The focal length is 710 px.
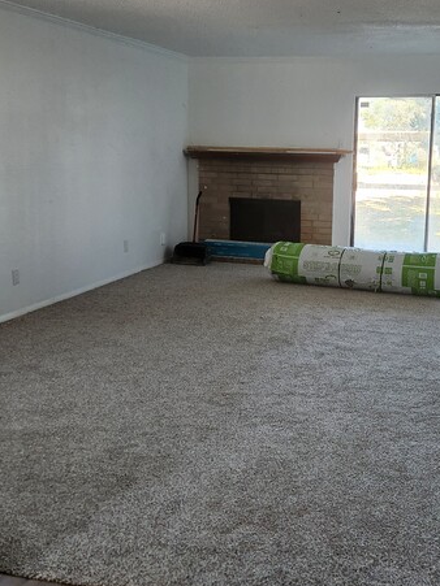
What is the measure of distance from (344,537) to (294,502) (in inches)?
11.7

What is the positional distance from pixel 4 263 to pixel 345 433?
129 inches

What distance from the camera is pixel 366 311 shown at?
5688mm

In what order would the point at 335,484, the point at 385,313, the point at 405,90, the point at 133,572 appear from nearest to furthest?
the point at 133,572, the point at 335,484, the point at 385,313, the point at 405,90

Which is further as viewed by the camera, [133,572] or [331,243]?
[331,243]

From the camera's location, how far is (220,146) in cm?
847

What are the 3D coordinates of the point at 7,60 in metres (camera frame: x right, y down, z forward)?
(-1.55, -1.72, 5.41)

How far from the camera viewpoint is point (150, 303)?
6.06 m

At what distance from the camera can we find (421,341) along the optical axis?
4836mm

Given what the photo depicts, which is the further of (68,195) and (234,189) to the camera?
(234,189)

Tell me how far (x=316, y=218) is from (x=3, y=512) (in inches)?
235

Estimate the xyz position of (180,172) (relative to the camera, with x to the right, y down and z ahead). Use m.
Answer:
(-0.45, -1.43, 8.41)

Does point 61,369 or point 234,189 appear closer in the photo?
point 61,369

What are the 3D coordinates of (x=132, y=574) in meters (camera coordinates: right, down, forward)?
(-0.28, 0.90, 2.31)

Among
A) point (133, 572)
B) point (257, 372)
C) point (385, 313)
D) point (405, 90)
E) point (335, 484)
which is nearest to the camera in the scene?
point (133, 572)

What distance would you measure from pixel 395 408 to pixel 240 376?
0.98 meters

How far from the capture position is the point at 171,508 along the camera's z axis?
2.70 metres

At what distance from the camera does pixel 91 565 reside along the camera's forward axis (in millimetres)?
2376

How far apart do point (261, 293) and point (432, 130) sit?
9.51 ft

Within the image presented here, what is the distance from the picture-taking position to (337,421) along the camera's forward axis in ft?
11.4

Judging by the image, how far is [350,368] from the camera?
168 inches

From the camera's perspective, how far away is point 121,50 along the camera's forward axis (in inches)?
273

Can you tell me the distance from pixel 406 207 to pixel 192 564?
6239 millimetres
